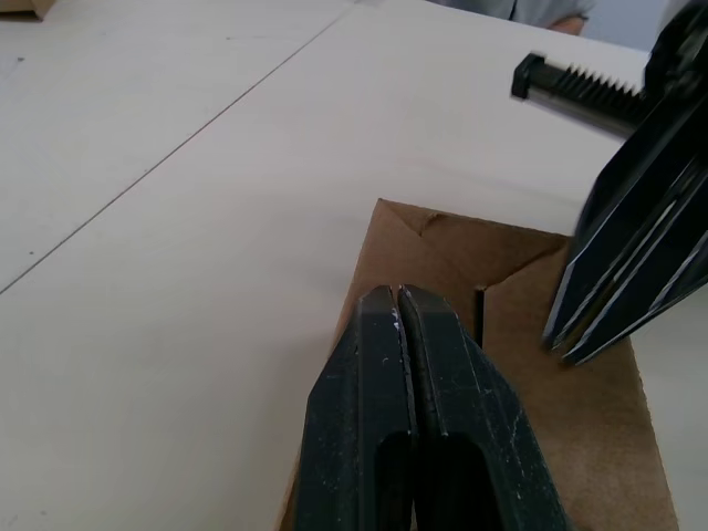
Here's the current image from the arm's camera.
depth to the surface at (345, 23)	0.442 metres
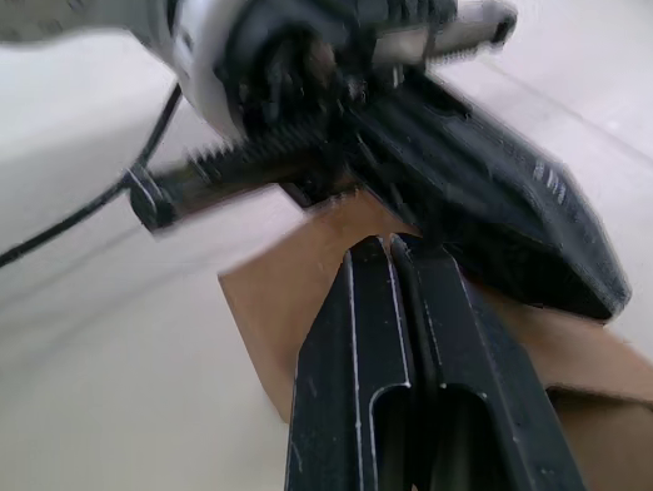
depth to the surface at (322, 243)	0.128 metres
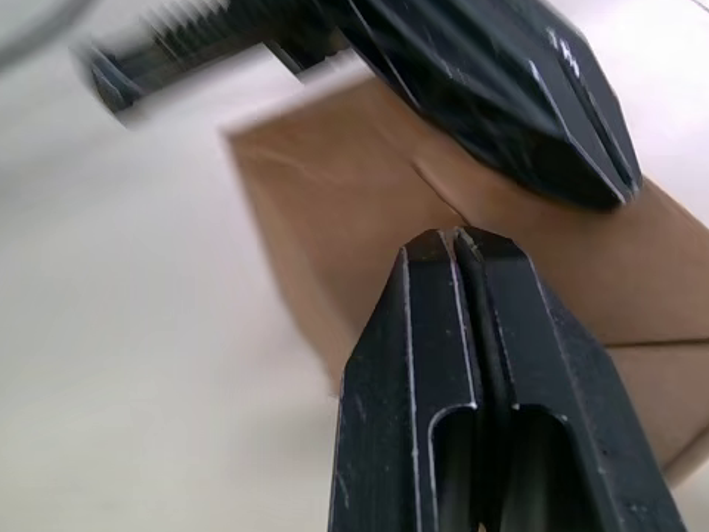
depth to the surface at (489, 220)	0.112 metres
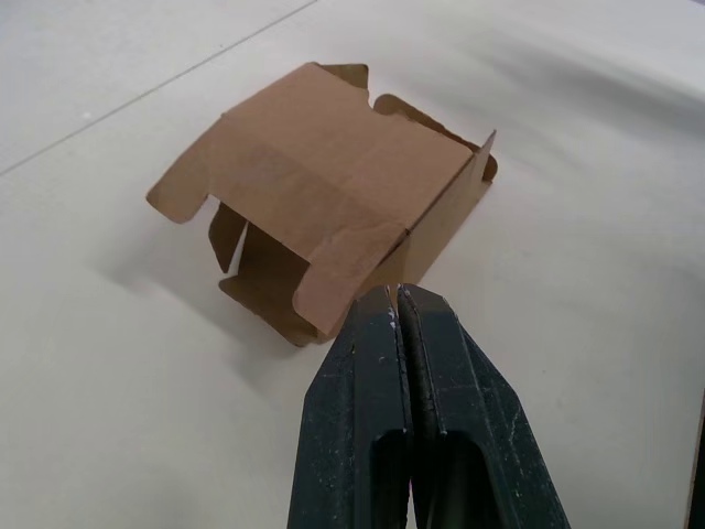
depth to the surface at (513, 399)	0.063 metres
